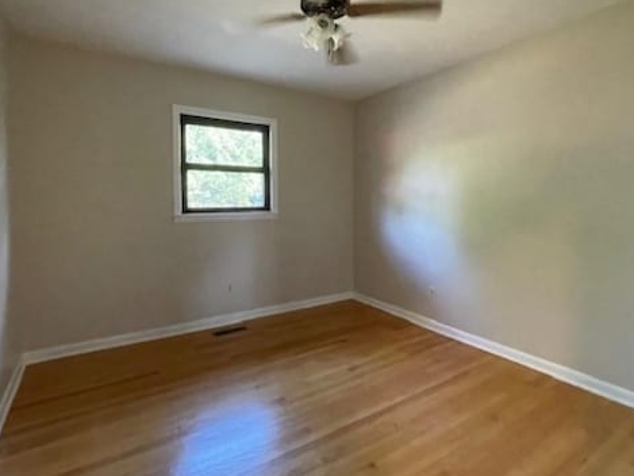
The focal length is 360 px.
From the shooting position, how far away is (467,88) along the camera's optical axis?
2.96 metres

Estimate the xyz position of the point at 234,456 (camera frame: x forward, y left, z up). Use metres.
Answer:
(1.89, 0.40, -1.07)

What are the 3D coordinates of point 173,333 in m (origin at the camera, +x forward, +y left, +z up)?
(3.51, 1.32, -0.87)

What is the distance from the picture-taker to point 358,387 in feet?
8.21

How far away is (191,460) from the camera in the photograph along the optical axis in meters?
1.87

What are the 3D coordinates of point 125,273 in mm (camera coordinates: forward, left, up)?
(3269, 1662, -294)

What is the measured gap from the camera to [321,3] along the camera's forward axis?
182cm

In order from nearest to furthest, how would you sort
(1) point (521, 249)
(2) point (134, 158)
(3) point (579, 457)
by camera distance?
(3) point (579, 457) → (1) point (521, 249) → (2) point (134, 158)

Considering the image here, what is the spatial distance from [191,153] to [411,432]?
117 inches

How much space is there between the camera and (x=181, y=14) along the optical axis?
231 centimetres

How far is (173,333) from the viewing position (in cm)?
351

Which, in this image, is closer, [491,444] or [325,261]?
[491,444]

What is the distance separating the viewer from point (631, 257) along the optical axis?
6.88 ft

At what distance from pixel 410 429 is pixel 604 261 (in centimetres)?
164

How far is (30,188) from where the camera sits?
2854 mm

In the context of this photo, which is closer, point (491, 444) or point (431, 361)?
point (491, 444)

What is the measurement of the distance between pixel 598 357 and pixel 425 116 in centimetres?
241

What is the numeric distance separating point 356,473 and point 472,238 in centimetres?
208

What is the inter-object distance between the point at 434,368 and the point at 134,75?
11.5 ft

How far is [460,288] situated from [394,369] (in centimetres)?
101

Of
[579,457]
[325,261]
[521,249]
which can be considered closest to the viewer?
[579,457]

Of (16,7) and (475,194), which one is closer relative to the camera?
(16,7)

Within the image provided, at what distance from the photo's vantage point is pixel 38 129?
2.83m
